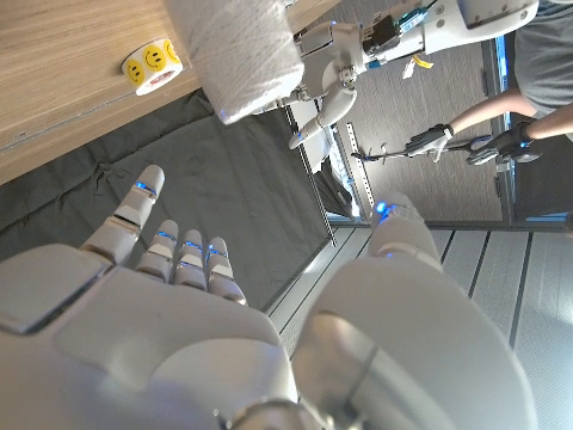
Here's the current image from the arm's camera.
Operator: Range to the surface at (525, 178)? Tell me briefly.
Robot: 1.72 m or so.
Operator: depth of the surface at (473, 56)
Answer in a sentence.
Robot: It's about 1.57 m away.
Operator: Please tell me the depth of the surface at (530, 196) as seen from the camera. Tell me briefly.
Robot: 1.76 m.
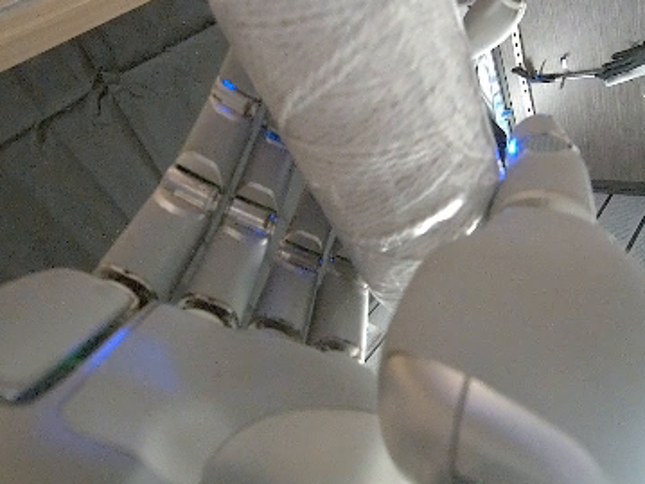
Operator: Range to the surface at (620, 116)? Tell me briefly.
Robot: 1.69 m or so.
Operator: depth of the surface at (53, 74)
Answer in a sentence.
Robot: It's about 0.65 m away.
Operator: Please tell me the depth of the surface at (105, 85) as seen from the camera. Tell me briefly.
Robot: 0.69 m.
